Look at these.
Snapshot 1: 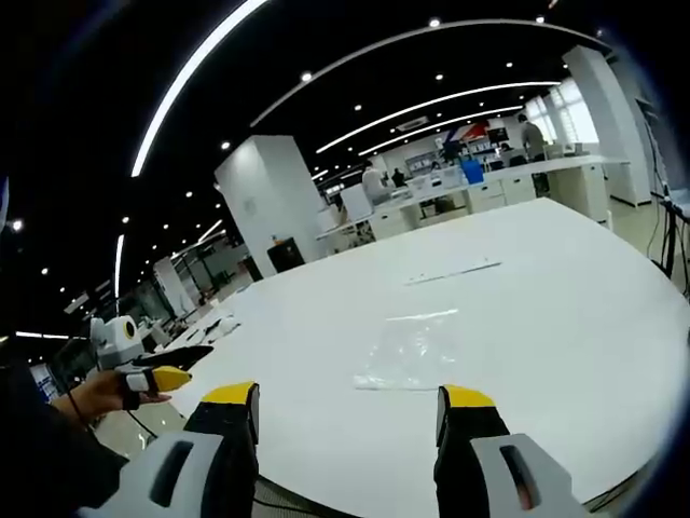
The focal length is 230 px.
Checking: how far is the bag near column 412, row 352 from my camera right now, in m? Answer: Depth: 0.39 meters.
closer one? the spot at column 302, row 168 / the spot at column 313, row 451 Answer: That would be the spot at column 313, row 451.
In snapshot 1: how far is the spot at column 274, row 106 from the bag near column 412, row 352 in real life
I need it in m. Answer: Straight line: 3.37 meters.
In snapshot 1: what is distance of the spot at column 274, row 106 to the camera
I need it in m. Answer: 2.37 meters.
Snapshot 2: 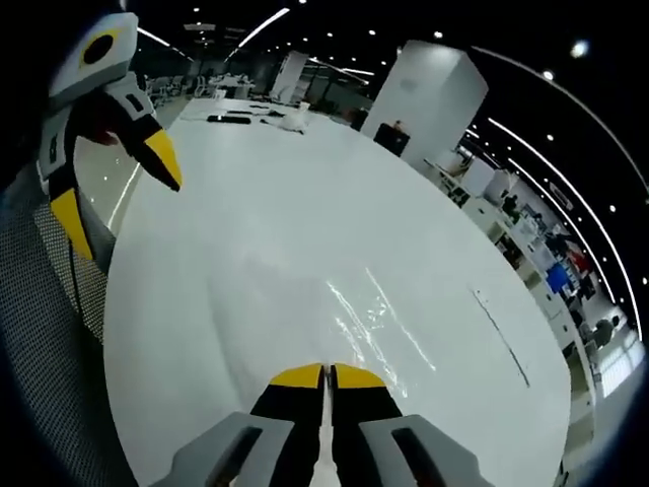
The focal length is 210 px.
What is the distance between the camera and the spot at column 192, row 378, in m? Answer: I'd estimate 0.13 meters.
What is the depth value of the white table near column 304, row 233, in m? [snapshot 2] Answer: About 0.30 meters.
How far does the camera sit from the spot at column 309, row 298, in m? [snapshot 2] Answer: The spot at column 309, row 298 sits about 0.23 meters away.
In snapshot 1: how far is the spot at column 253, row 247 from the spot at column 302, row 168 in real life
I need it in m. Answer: Somewhere around 1.39 meters.
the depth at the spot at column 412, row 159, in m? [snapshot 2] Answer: It's about 2.25 meters away.
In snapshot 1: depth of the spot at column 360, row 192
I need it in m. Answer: That's 2.49 meters.
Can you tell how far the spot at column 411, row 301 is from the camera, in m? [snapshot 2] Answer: Somewhere near 0.29 meters.
